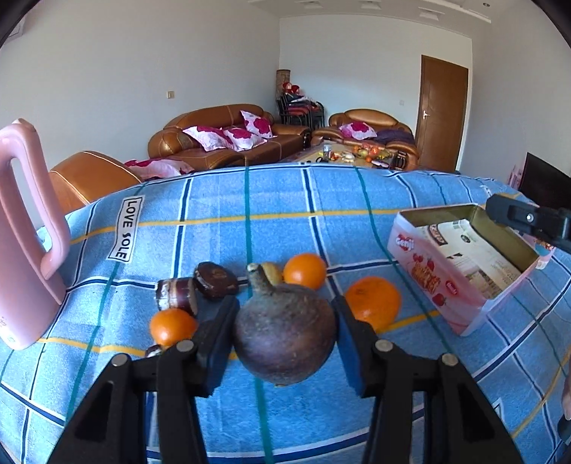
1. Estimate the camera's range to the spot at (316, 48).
Approx. 3.20 m
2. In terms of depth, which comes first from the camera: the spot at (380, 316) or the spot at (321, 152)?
The spot at (380, 316)
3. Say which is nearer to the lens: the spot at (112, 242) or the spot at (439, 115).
The spot at (112, 242)
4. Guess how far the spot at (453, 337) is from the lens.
Approx. 0.15 m
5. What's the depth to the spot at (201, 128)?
Approx. 1.97 m
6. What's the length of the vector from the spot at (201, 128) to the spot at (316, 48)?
Approx. 2.99 m
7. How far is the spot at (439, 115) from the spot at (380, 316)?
Approx. 4.41 m
